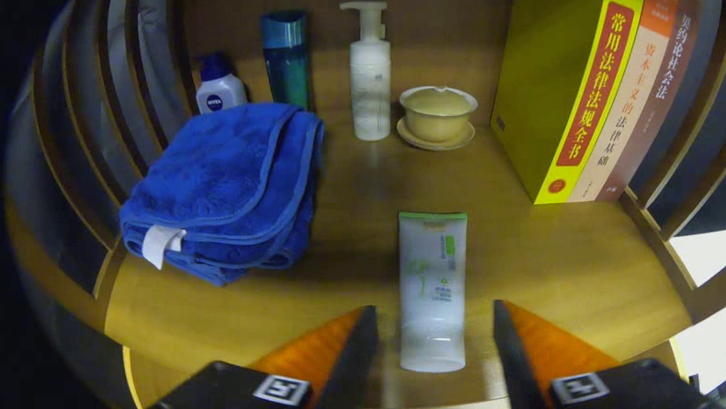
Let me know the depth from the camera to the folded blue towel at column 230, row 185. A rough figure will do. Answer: 21 cm
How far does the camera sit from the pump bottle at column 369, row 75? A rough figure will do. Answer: 29 cm
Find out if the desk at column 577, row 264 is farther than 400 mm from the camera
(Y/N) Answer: N
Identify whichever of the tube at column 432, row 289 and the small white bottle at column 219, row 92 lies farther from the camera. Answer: the small white bottle
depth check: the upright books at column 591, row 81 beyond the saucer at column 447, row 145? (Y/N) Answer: N
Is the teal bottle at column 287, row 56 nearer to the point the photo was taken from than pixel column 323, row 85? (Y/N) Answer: Y
